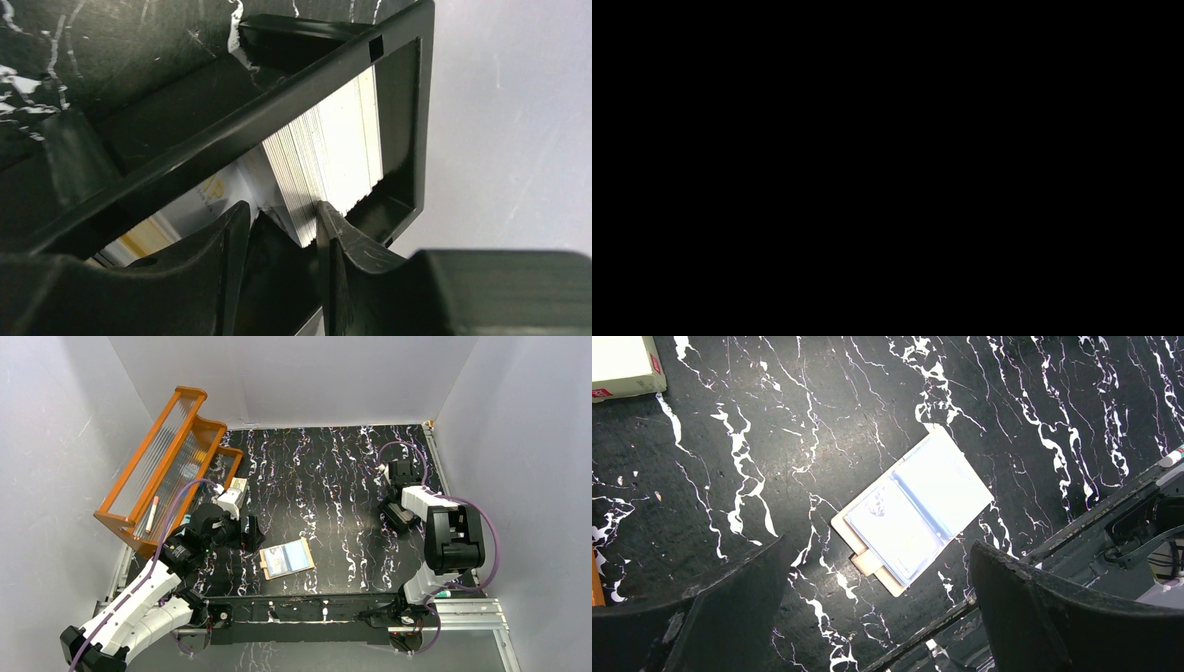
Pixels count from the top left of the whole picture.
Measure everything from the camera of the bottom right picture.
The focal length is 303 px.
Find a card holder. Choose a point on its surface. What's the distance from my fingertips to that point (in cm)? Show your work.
Where the fingertips would meet: at (877, 542), depth: about 14.9 cm
Card holder: at (917, 514), depth: about 31.0 cm
Ahead = object depth - fingertip depth = 31.0 - 14.9 = 16.1 cm
Right of the fingertips: about 3.8 cm
Down from the fingertips: about -1.0 cm
Straight-line distance = sqrt(ahead^2 + right^2 + down^2) = sqrt(16.1^2 + 3.8^2 + (-1.0)^2) = 16.6 cm
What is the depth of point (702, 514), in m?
0.258
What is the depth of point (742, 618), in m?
0.099
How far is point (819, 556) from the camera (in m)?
0.287
